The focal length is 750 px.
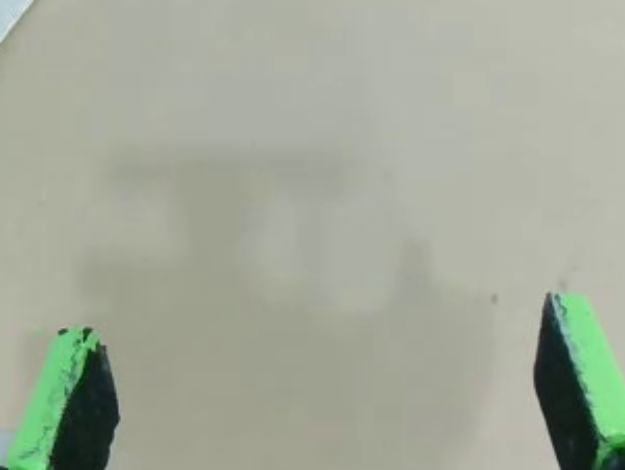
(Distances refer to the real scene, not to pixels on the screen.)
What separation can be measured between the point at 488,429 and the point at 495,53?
13.7 centimetres

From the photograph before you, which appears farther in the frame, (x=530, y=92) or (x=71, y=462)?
(x=530, y=92)

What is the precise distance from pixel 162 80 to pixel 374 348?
0.116m

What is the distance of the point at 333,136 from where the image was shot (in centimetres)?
25.6

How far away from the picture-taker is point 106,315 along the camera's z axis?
0.239m

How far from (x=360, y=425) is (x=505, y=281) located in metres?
0.072

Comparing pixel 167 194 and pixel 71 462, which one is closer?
pixel 71 462

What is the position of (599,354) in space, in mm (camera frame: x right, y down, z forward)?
(47, 20, 116)

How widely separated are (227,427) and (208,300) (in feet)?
0.141

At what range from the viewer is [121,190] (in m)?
0.242

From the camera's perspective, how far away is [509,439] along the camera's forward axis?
0.867 feet

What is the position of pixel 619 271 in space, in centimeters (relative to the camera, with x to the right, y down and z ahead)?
(11.9, 1.6, 27.6)

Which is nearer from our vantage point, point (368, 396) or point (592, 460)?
point (592, 460)

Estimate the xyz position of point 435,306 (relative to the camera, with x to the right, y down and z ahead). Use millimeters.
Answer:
(43, 25, 260)

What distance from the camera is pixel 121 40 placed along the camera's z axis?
9.61 inches

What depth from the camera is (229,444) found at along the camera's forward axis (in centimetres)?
24.5

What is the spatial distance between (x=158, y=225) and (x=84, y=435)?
0.434ft

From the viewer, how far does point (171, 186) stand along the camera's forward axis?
24.5 centimetres

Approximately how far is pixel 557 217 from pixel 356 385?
0.096 m

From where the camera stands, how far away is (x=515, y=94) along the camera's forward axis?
0.270 metres

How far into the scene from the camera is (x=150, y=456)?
24.0 centimetres
